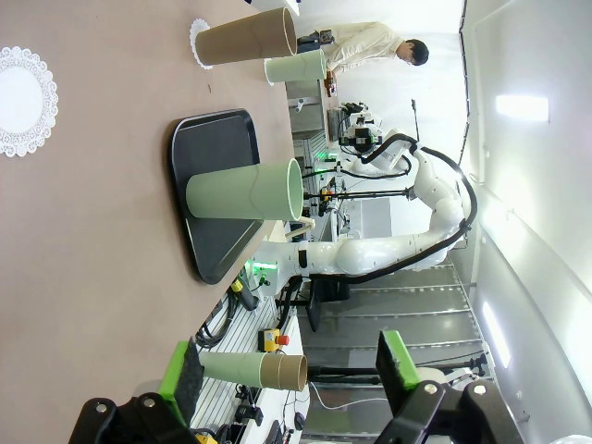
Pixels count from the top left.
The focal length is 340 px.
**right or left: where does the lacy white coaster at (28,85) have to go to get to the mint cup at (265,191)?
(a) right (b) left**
a

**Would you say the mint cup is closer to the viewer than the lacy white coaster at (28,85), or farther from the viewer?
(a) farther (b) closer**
a

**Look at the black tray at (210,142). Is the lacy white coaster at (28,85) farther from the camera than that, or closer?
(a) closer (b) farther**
a

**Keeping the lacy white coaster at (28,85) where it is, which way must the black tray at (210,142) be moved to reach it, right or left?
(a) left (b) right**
a

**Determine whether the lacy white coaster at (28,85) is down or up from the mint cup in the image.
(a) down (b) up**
b

